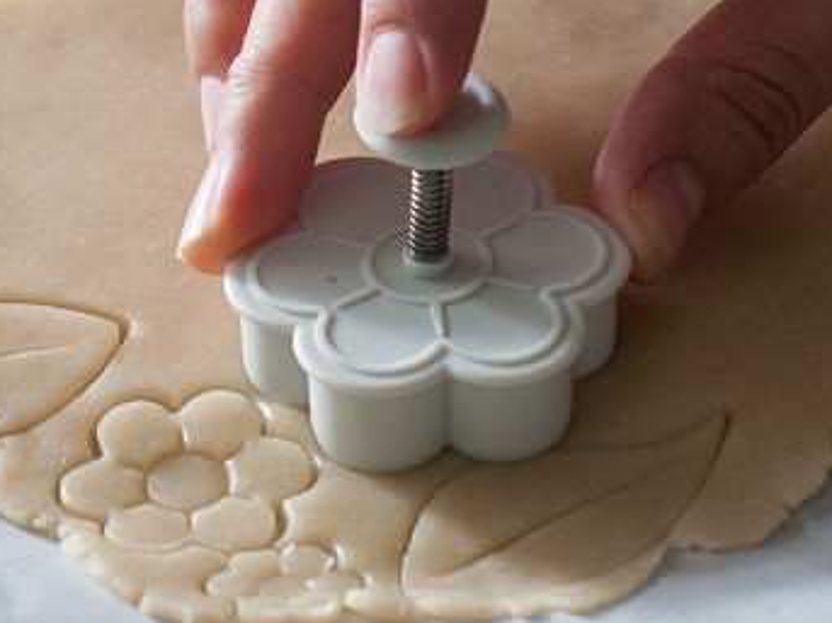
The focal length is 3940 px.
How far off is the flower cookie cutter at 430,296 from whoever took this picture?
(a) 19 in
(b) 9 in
(a)
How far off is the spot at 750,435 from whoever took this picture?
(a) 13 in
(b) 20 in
(b)
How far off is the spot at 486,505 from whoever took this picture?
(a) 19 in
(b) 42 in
(a)
